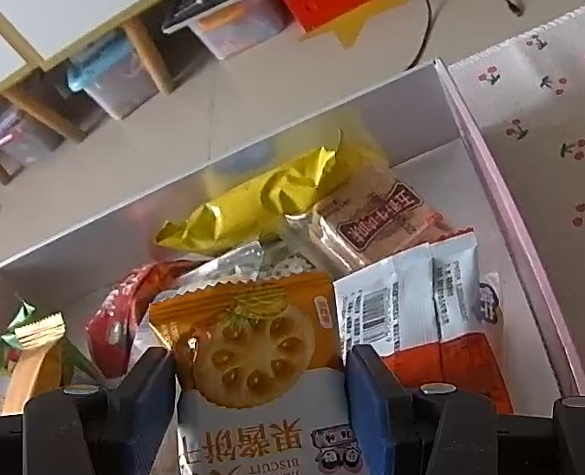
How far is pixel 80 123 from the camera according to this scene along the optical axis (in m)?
1.240

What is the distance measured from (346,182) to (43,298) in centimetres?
18.6

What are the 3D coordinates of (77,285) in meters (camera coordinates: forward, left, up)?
(0.331, 0.113, -0.026)

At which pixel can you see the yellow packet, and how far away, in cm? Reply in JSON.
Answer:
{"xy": [261, 201], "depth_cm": 24.6}

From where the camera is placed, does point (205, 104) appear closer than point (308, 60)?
No

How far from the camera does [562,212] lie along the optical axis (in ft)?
0.772

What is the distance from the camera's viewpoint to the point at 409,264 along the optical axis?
195 mm

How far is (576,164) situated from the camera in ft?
0.799

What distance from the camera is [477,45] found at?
812 millimetres

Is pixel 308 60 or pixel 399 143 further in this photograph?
pixel 308 60

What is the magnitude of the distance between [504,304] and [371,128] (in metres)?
0.099

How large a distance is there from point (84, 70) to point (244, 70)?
1.010ft

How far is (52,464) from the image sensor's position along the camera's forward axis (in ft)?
0.239

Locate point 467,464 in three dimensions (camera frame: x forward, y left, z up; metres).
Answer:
(0.075, -0.022, -0.028)

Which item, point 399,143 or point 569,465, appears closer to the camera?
point 569,465

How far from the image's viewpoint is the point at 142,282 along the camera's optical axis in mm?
274

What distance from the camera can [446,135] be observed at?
0.279 meters

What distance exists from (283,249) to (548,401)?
0.114m
